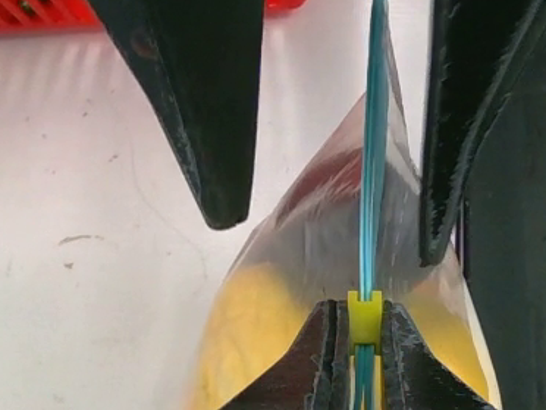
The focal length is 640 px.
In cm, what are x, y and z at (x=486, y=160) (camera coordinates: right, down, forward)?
(13.4, -2.8, 38.6)

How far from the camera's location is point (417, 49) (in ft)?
1.342

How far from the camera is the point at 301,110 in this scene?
40.8 cm

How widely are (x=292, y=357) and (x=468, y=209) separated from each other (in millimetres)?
297

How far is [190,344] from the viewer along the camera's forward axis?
376mm

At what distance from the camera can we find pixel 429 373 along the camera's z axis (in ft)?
0.315

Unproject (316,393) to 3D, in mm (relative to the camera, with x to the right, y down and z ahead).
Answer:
(6, 27, 91)

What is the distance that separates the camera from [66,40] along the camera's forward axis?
1.444 ft

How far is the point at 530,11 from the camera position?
0.307 feet

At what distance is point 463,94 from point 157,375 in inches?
12.05

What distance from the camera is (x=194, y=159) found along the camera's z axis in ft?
0.458

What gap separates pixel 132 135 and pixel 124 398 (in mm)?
158

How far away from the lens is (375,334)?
0.391ft

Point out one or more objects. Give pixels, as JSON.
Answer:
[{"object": "teal zipper", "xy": [376, 146]}]
